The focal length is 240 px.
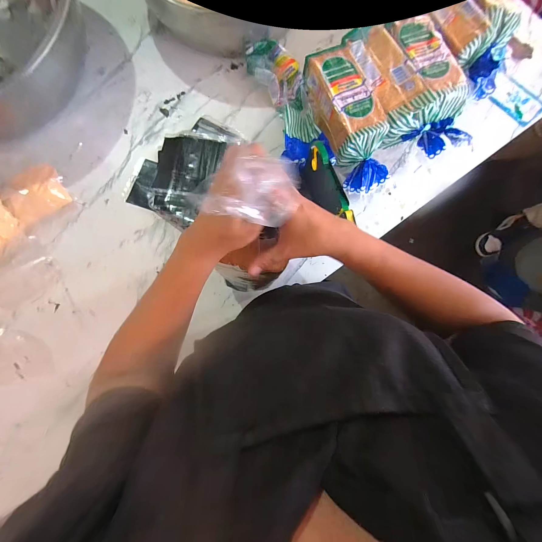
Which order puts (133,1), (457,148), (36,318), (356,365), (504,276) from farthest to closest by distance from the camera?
1. (504,276)
2. (133,1)
3. (457,148)
4. (36,318)
5. (356,365)

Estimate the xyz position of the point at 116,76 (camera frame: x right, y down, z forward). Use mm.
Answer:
(-448, -565, 687)

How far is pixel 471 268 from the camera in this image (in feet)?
4.551

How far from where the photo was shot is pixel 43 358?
0.540 m

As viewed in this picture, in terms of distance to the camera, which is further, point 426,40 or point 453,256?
point 453,256

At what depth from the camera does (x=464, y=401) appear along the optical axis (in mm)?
160

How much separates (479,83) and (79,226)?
109.6cm

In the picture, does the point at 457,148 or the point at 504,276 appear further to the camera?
the point at 504,276

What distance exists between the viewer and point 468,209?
1.464m

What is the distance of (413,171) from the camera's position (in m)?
0.642

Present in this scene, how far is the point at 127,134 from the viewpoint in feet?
2.044

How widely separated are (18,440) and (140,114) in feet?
2.691

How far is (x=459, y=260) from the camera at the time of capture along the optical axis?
1.489 m

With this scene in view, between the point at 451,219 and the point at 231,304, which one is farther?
the point at 451,219

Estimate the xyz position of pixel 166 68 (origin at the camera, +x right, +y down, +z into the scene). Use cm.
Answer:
(-29.6, -57.1, 66.9)

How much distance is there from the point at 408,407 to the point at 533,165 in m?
1.628

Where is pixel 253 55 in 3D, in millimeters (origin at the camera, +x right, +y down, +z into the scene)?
(-46, -575, 632)

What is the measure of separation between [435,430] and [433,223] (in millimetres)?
1931

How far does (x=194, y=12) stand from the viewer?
613mm

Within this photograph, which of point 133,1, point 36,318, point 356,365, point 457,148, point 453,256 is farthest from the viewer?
point 453,256

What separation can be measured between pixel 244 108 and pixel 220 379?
69.8 centimetres

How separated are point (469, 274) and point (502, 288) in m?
0.207

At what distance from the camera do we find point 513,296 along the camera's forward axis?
116.9 centimetres
